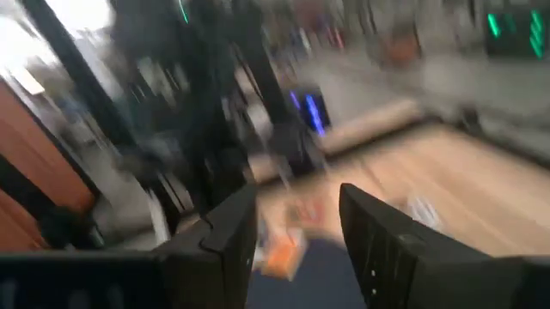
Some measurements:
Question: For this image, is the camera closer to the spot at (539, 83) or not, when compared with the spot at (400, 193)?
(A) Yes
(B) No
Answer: B

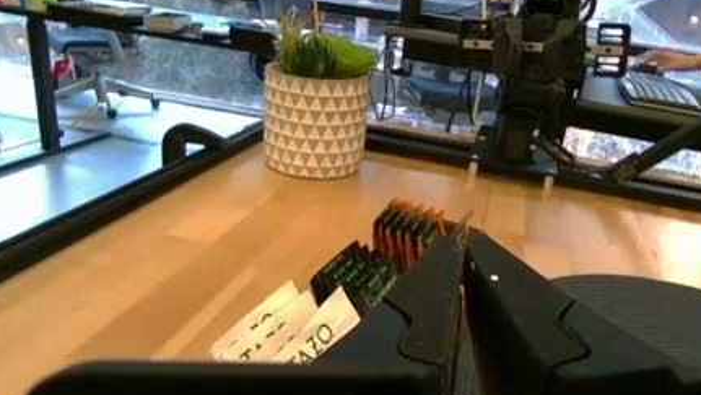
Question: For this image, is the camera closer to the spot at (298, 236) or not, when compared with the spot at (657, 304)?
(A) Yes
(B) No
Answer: B

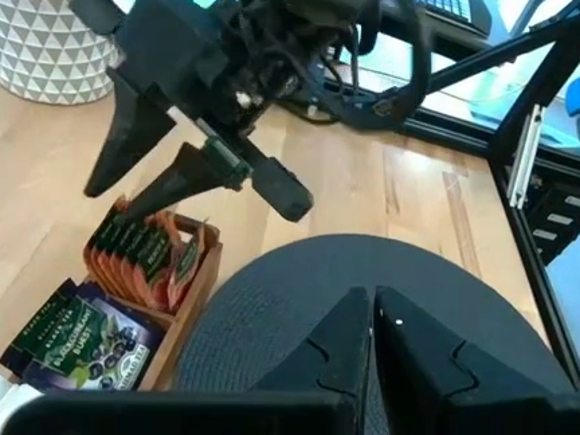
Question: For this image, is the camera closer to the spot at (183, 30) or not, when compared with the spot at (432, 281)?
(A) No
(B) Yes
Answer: B

